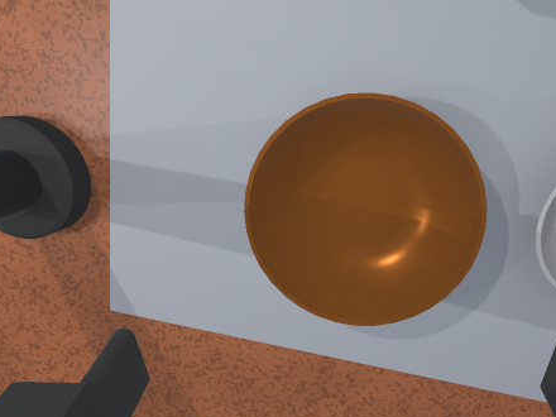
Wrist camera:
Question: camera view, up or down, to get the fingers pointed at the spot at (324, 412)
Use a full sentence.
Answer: As shown by the wrist cam, the gripper reaches the spot at (324, 412) in aim by moving down.

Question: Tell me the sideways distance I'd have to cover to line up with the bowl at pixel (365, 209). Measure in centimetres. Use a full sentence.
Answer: The lateral move that lines the hand up with the bowl at pixel (365, 209) is 1.5 centimetres right.

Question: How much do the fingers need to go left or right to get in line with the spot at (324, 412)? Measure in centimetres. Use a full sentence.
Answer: The lateral move that lines the hand up with the spot at (324, 412) is 1.7 centimetres left.

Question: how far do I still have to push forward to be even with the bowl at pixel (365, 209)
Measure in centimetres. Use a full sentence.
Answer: The gripper's remaining advance to be level with the bowl at pixel (365, 209) is 18.4 centimetres.

